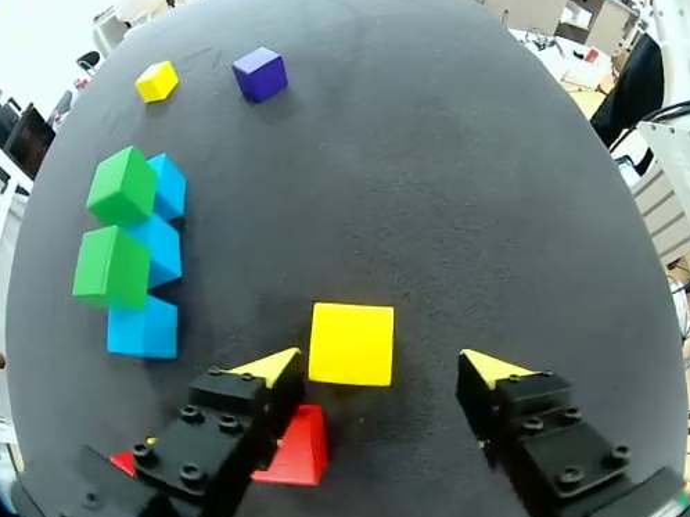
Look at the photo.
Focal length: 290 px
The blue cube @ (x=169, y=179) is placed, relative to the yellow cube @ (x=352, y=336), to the left in this shot.
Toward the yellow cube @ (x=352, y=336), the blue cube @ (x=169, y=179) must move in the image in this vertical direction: down.
